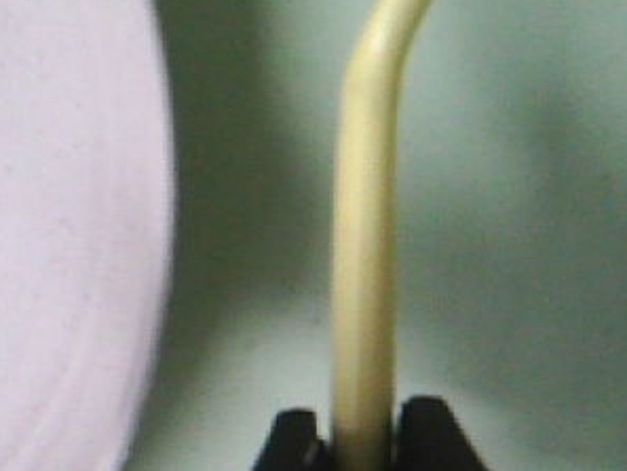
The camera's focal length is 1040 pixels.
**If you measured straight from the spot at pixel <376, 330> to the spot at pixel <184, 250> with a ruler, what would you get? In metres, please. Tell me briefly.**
Straight line: 0.058 meters.

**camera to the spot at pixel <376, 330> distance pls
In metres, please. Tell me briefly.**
About 0.113 meters from the camera.

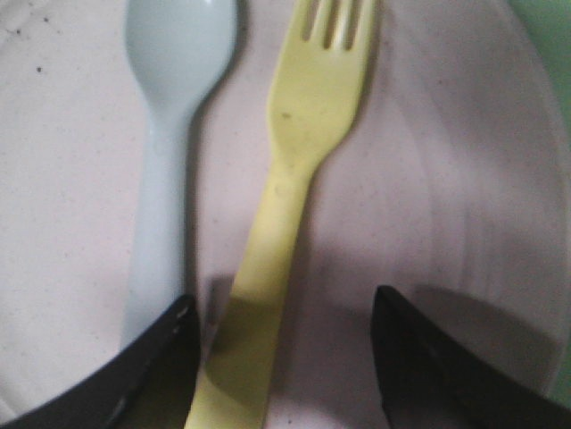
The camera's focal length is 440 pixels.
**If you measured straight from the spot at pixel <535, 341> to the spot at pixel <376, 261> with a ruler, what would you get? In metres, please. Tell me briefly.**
Straight line: 0.042 meters.

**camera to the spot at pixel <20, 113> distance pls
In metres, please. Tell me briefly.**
About 0.133 meters from the camera.

